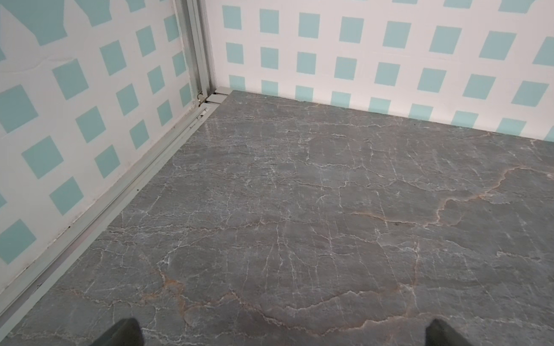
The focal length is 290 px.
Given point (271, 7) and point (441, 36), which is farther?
point (271, 7)

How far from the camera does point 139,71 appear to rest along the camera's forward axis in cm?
38.1

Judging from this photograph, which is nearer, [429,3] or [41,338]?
[41,338]

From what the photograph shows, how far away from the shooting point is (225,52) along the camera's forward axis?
0.474m

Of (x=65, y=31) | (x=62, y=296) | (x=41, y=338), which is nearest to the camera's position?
(x=41, y=338)

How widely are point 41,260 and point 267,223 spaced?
23.5 centimetres

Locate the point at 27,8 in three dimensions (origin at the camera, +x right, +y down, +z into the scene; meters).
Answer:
(-0.214, -0.132, 0.247)

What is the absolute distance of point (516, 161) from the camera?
1.074ft

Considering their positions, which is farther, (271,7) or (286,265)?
(271,7)

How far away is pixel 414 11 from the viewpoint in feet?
1.188

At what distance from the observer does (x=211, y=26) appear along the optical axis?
0.457 metres

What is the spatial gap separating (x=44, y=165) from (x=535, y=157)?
0.538m

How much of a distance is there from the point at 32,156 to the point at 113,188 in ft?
0.335

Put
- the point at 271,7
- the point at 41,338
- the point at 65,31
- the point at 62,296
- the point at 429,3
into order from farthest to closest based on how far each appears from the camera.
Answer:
1. the point at 271,7
2. the point at 429,3
3. the point at 65,31
4. the point at 62,296
5. the point at 41,338

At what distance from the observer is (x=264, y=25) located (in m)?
0.431

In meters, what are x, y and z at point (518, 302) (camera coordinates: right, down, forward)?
(0.180, 0.090, 0.209)

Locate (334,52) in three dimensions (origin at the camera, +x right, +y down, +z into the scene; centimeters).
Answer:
(8.5, -16.5, 42.1)

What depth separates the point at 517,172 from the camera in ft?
1.027

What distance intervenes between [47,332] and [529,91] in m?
0.556

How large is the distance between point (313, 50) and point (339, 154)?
17.7 centimetres

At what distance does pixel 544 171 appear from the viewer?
1.032ft

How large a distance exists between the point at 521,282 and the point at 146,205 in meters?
0.329

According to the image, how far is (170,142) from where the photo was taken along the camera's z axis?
16.90 inches
